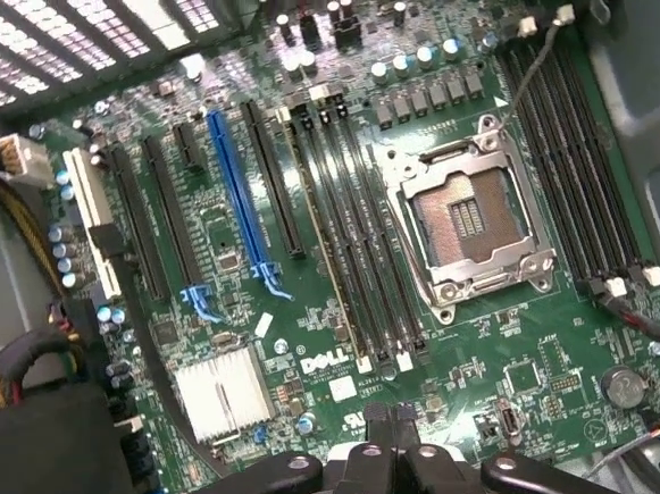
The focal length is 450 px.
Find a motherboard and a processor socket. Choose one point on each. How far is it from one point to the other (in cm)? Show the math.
Motherboard: pixel (352, 233), depth: about 24.9 cm
Processor socket: pixel (473, 237), depth: about 24.4 cm
Gap across the image: about 6.6 cm
Depth gap = 24.9 - 24.4 = 0.5 cm
Total distance = sqrt(gap across the image^2 + depth gap^2) = sqrt(6.6^2 + 0.5^2) = 6.6 cm
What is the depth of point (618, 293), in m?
0.22
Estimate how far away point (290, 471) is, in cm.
9.5
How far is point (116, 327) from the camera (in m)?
0.25
